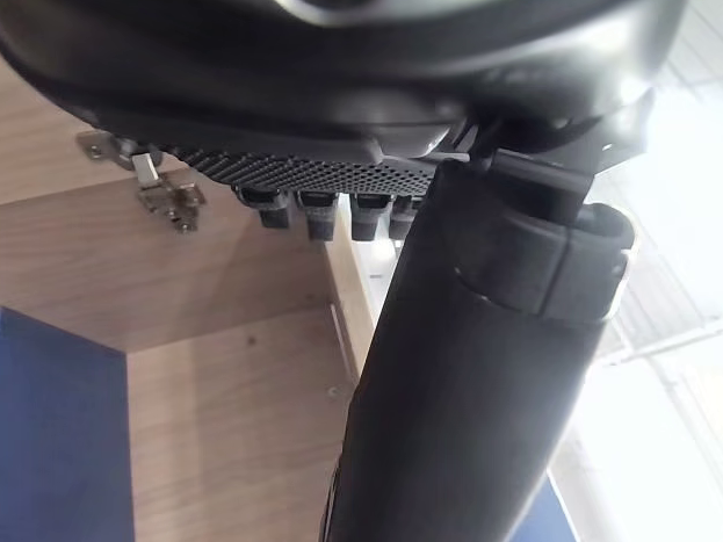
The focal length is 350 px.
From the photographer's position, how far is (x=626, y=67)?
0.044 metres

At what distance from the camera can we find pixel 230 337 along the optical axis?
562 mm

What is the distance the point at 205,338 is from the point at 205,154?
551mm

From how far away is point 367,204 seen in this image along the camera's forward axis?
146mm

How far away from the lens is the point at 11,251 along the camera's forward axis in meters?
0.308

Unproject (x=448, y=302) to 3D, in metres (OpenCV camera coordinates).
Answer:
(0.013, 0.005, 0.053)

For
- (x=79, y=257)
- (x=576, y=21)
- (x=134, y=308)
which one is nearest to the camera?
(x=576, y=21)

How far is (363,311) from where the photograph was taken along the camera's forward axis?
0.212 meters

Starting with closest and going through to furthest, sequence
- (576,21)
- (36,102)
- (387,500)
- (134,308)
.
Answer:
(576,21) < (387,500) < (36,102) < (134,308)

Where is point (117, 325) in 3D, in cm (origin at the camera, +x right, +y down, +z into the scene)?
(-31.2, 7.1, 45.2)

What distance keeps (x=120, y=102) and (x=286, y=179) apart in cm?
4.6

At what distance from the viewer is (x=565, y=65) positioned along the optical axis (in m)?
0.043

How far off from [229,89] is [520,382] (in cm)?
5.7

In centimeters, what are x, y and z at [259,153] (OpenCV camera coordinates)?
(-1.9, -2.1, 6.6)

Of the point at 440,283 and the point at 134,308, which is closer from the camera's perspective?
the point at 440,283

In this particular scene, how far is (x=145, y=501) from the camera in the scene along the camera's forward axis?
1.559 feet

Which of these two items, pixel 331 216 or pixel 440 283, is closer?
pixel 440 283

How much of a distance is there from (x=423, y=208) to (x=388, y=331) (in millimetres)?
23

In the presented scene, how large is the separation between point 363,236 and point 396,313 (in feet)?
0.368

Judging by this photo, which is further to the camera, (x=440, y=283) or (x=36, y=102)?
(x=36, y=102)

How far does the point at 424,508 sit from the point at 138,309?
1.544 ft

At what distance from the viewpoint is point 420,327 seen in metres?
0.055

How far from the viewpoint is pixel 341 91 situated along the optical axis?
0.153 ft
